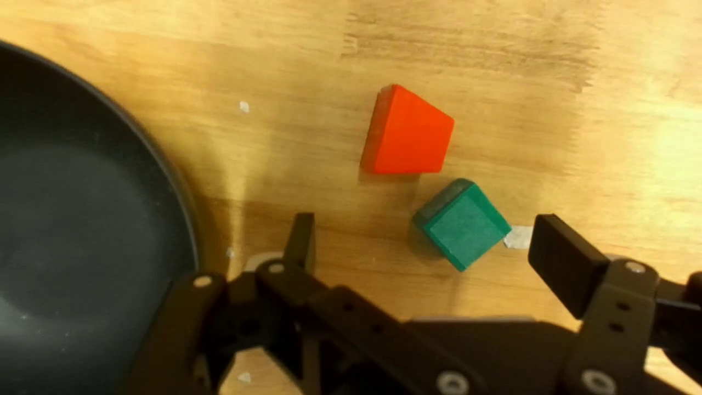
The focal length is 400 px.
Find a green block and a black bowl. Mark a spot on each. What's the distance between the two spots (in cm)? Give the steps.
Green block: pixel (464, 225), depth ≈ 19.8 cm
Black bowl: pixel (82, 220), depth ≈ 20.9 cm
Gap across the image ≈ 19.5 cm
Depth gap = 20.9 - 19.8 = 1.1 cm
Straight-line distance = sqrt(gap across the image^2 + depth gap^2) = sqrt(19.5^2 + 1.1^2) = 19.5 cm
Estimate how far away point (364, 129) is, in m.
0.213
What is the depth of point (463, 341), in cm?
8.8
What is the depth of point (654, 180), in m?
0.228
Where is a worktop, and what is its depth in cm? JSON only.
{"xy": [290, 109], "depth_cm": 20.8}
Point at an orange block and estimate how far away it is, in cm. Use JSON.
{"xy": [415, 136], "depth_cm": 17.5}
